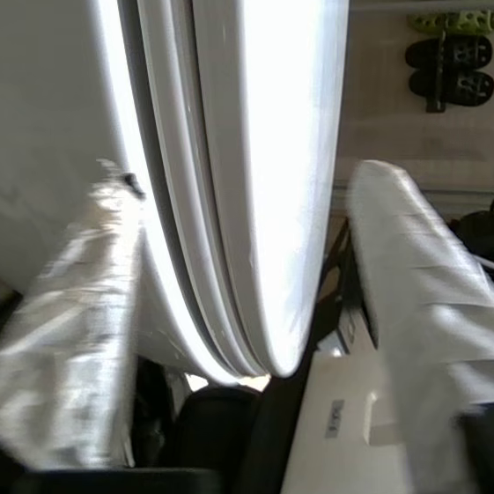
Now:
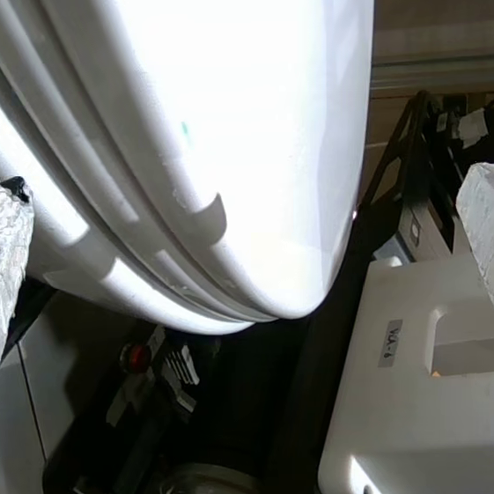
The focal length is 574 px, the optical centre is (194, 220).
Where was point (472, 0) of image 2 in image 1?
[392, 140]
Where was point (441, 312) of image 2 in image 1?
[376, 395]
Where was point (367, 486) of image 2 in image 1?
out of view
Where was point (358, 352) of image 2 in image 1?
[307, 426]
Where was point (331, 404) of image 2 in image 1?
[282, 470]
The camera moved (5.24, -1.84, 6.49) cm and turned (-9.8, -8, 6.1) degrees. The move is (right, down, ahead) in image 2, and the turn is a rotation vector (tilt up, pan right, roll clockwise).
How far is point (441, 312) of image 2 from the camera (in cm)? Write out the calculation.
Match in image 1: (376, 395)
Lens distortion: small
Corrected for the turn = (376, 395) rotated by (9.8, 8, -6.1) degrees = (474, 274)
Disparity in y = 274 - 312 = -38 px
Pixels from centre = 274 - 220 = 54 px
Depth = (focal length * move down - pixels from centre * move ahead) / disparity = (574 * (-1.84) - 54 * 6.49) / (-38) = (-1056.16 - 350.46) / (-38) = -1406.62 / (-38) = 37.0 cm
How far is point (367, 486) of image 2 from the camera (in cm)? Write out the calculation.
Match in image 1: out of view, so can't triangulate
Depth by eye: about 33.0 cm
